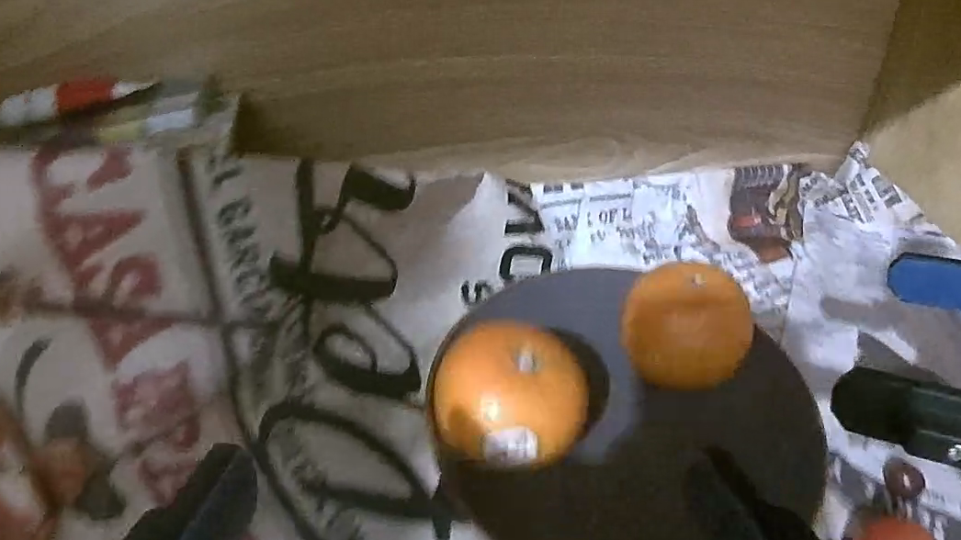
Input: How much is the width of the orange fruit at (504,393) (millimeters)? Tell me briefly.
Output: The orange fruit at (504,393) is roughly 62 millimetres across.
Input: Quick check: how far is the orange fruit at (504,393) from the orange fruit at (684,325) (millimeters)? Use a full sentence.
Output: Taking depth into account, the orange fruit at (504,393) and the orange fruit at (684,325) are 95 millimetres apart.
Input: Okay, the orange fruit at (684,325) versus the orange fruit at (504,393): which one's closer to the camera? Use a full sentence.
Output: The orange fruit at (684,325) and the orange fruit at (504,393) differ in depth, and the closer of them is the orange fruit at (504,393).
